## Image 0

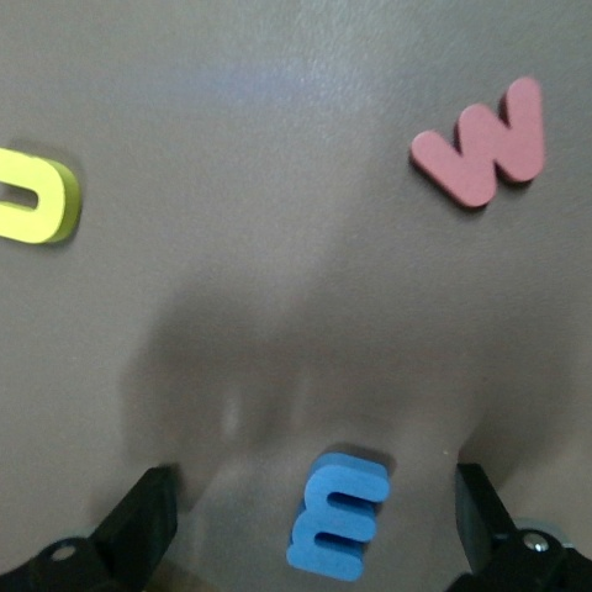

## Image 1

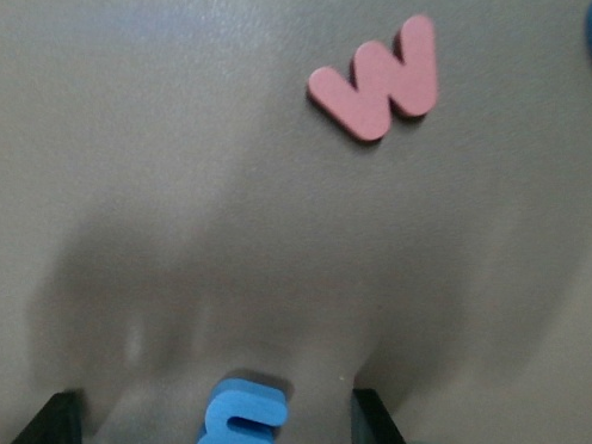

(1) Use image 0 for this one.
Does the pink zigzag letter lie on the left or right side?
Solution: right
